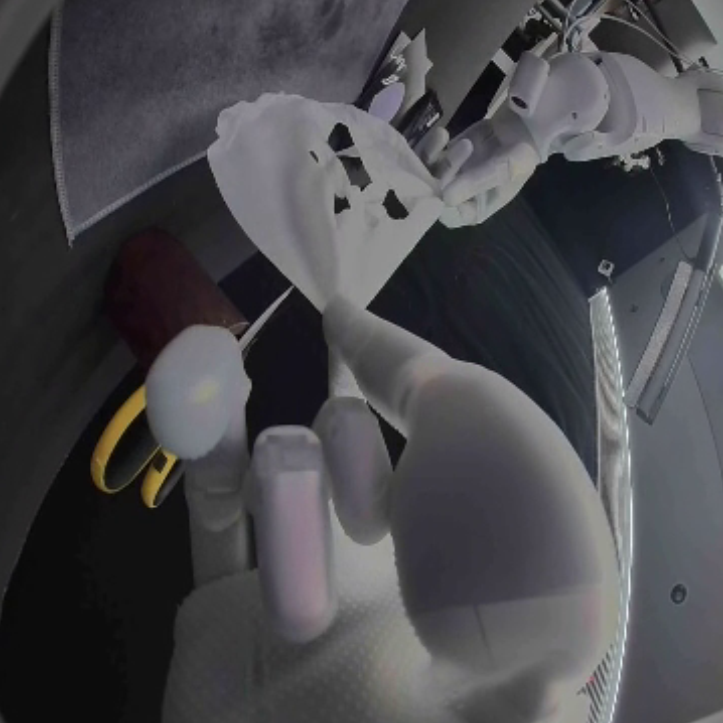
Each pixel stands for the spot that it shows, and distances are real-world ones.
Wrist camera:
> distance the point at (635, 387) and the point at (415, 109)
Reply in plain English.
Estimated: 74.7 cm.
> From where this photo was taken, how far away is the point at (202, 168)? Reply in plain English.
The depth is 19.2 cm.
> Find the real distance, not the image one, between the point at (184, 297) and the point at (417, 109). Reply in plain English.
roughly 46.8 cm
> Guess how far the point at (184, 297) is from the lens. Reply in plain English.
Close to 17.4 cm.
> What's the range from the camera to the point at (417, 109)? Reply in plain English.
About 41.9 cm from the camera.
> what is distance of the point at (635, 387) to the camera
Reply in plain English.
Depth: 47.4 cm.
